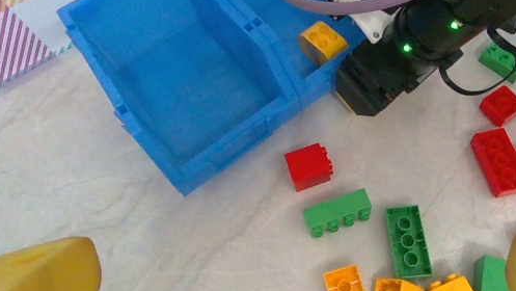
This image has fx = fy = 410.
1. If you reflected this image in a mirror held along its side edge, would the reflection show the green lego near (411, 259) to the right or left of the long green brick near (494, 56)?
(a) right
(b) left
(a) right
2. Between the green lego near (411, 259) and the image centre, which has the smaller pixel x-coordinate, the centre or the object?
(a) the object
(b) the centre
(b) the centre
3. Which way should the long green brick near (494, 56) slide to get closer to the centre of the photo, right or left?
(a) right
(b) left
(b) left
